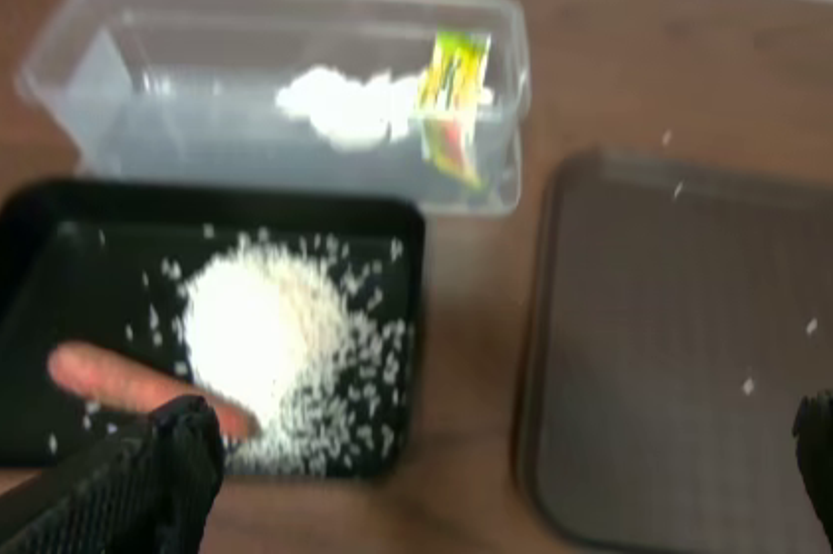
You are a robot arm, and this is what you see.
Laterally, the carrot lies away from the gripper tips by 0.24 m to the left.
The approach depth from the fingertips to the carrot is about 0.22 m.
